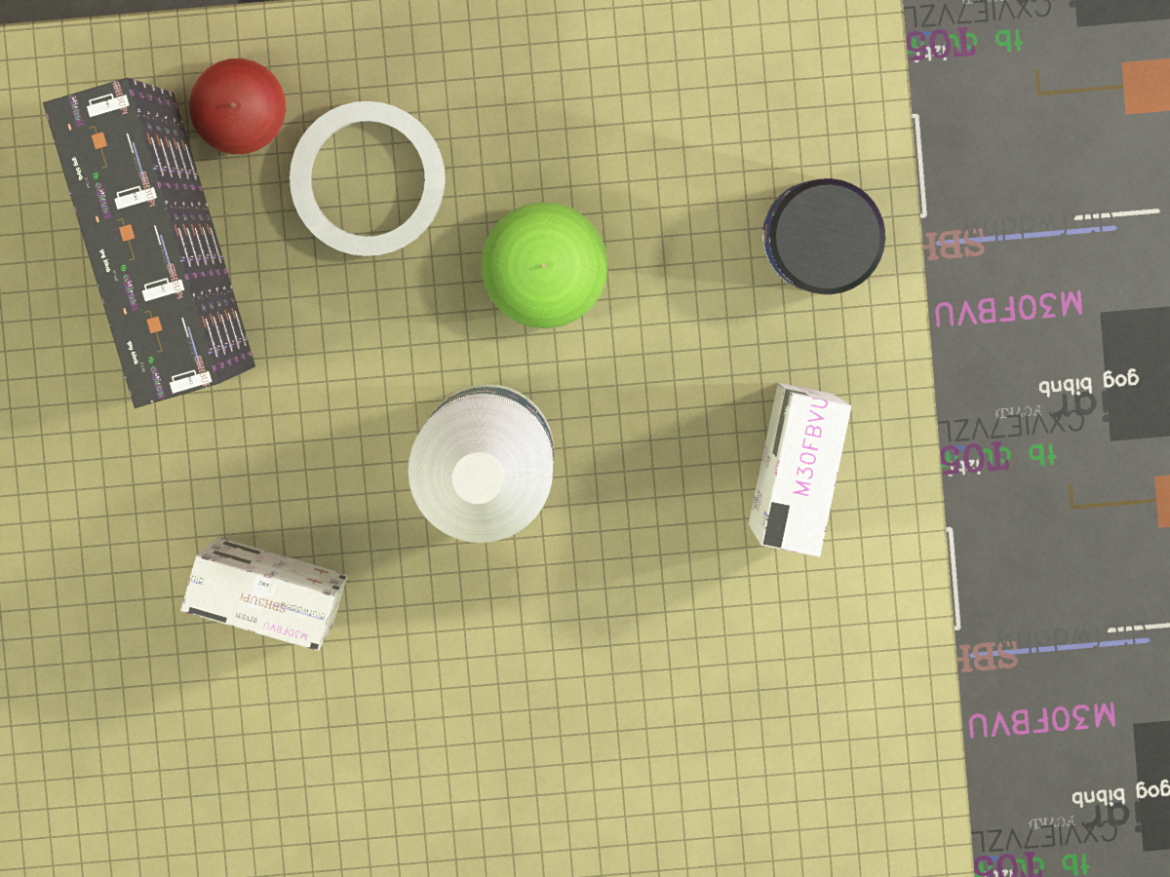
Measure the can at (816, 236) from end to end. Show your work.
Real span ≈ 7.7 cm
Endpoints: (762, 236), (884, 236)
Apparent span = 884 - 762 = 122 px
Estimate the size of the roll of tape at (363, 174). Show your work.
Real span ≈ 10.1 cm
Endpoints: (312, 123), (421, 232)
Apparent span = sqrt((421 - 312)^2 + (232 - 123)^2) = 154 px
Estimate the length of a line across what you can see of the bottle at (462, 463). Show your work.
Real span ≈ 8.7 cm
Endpoints: (409, 463), (552, 463)
Apparent span = 552 - 409 = 143 px
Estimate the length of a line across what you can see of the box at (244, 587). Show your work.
Real span ≈ 9.3 cm
Endpoints: (192, 572), (335, 613)
Apparent span = sqrt((335 - 192)^2 + (613 - 572)^2) = 149 px
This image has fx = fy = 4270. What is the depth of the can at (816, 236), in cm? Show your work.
Depth = focal length * real span / apparent span = 4270 * 7.7 / 122 = 269.5 cm
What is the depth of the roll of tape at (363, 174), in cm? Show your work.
Depth = focal length * real span / apparent span = 4270 * 10.1 / 154 = 280.0 cm
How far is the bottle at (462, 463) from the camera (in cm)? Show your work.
Depth = focal length * real span / apparent span = 4270 * 8.7 / 143 = 259.8 cm
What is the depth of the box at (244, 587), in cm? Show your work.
Depth = focal length * real span / apparent span = 4270 * 9.3 / 149 = 266.5 cm
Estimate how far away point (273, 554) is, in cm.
282.0
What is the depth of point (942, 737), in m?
2.841
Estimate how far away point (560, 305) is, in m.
2.758
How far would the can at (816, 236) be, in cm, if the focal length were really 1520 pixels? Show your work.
Depth = focal length * real span / apparent span = 1520 * 7.7 / 122 = 95.9 cm
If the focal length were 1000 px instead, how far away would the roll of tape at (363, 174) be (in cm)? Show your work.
Depth = focal length * real span / apparent span = 1000 * 10.1 / 154 = 65.6 cm
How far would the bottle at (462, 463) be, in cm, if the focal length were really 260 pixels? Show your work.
Depth = focal length * real span / apparent span = 260 * 8.7 / 143 = 15.8 cm
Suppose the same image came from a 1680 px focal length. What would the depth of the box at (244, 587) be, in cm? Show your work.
Depth = focal length * real span / apparent span = 1680 * 9.3 / 149 = 104.9 cm
